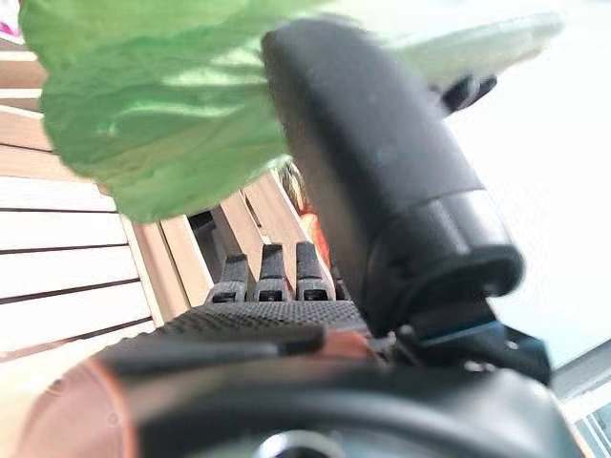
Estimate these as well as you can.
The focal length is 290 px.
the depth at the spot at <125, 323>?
47.3 centimeters

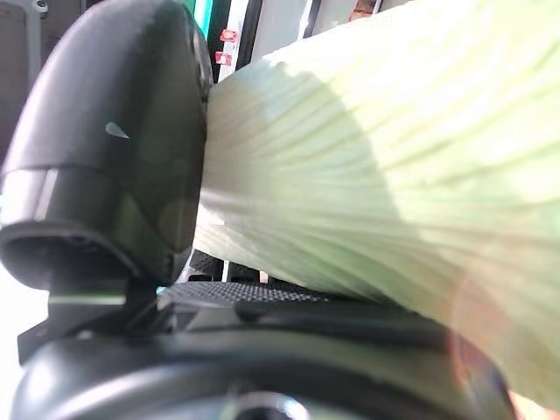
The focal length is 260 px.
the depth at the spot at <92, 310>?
5.3 centimeters

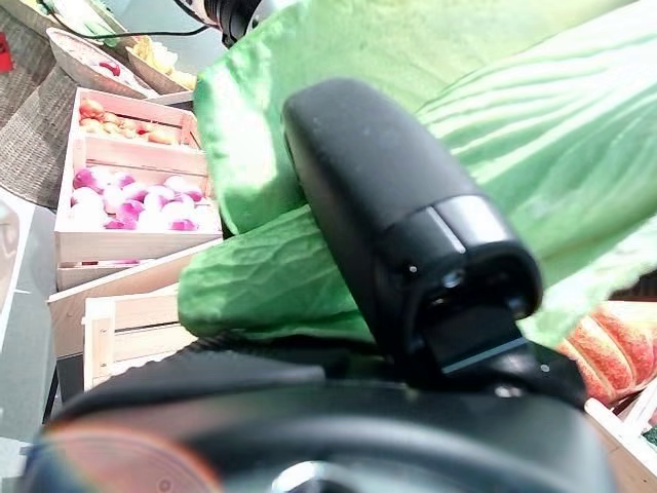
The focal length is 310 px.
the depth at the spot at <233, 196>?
10.9 centimeters

